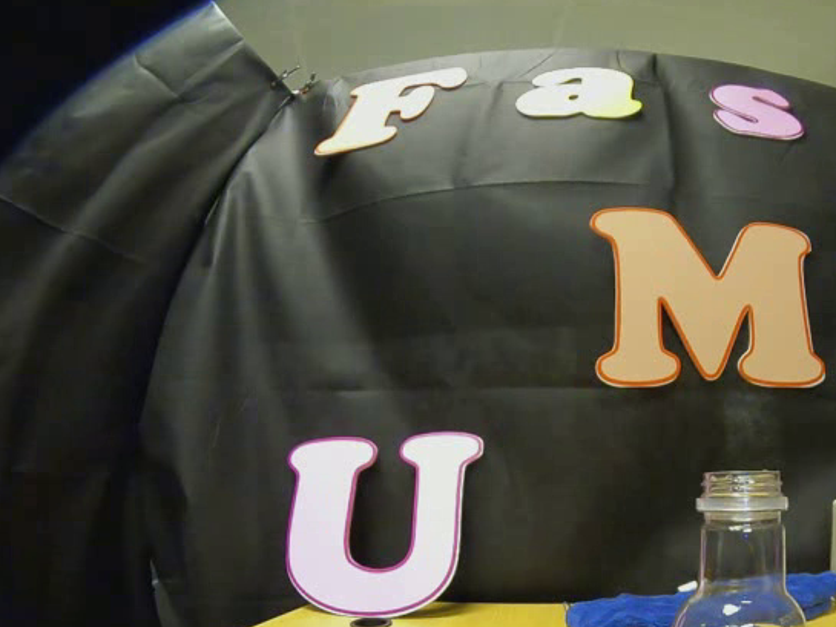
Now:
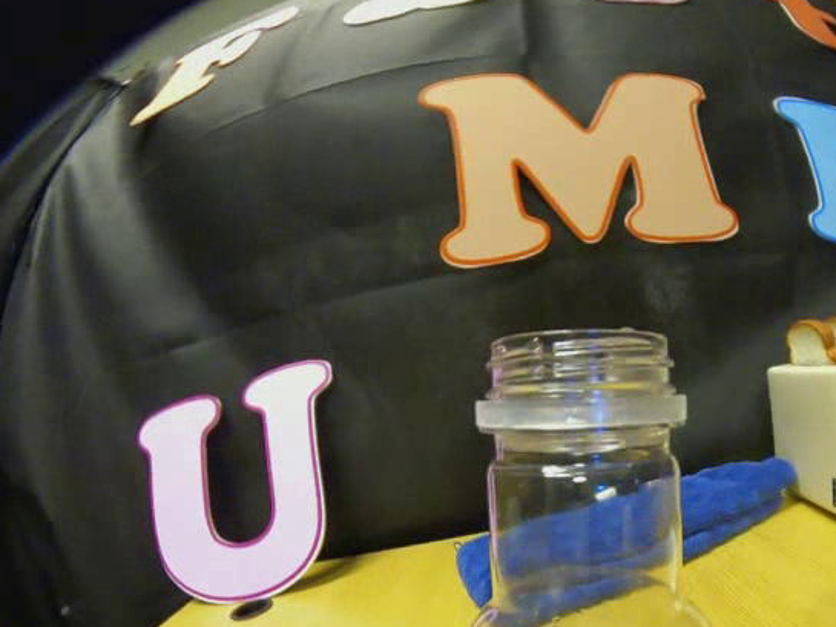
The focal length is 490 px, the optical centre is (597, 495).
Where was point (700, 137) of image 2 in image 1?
[803, 290]
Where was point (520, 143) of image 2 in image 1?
[666, 282]
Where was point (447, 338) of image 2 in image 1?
[585, 440]
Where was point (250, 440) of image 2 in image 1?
[400, 486]
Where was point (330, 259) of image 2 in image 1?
[500, 354]
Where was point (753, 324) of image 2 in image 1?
[827, 461]
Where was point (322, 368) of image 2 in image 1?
[476, 443]
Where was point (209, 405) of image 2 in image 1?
[367, 448]
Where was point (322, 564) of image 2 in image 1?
[440, 603]
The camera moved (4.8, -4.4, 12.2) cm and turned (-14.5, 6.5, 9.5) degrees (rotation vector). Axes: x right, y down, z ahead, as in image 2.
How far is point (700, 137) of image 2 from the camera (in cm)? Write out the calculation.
In image 1: (803, 290)
Lens distortion: too large to triangulate
Depth by eye ≈ 45.2 cm
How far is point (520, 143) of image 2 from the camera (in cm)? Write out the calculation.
In image 1: (666, 282)
Lens distortion: too large to triangulate
Depth by eye ≈ 42.0 cm
